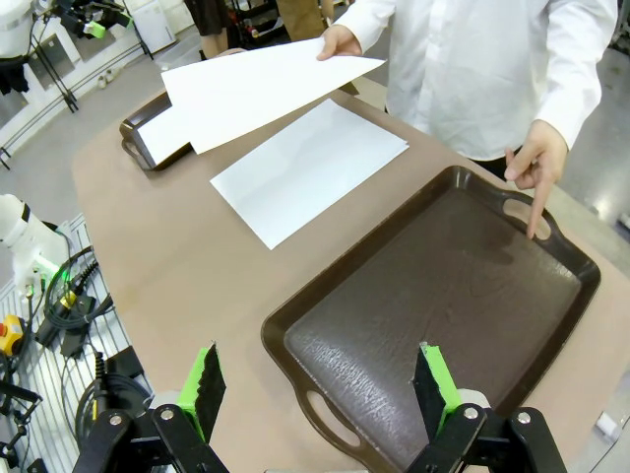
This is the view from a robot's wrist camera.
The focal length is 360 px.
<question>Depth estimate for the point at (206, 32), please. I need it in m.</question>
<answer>1.888</answer>
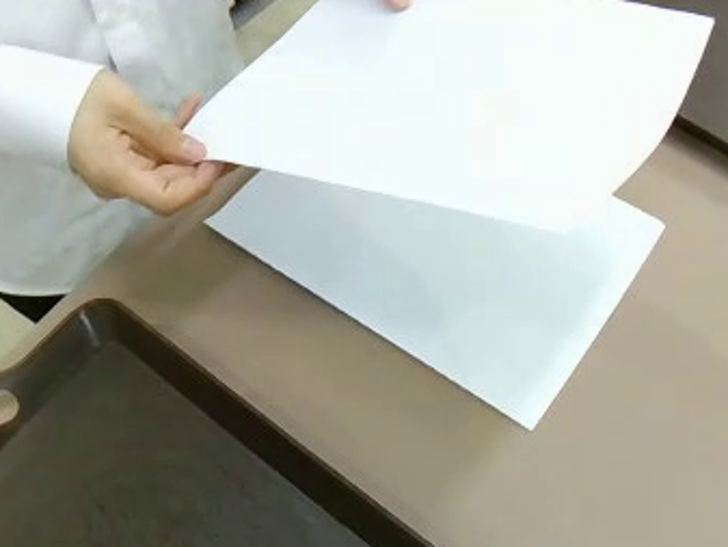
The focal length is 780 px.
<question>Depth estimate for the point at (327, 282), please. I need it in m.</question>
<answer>0.574</answer>
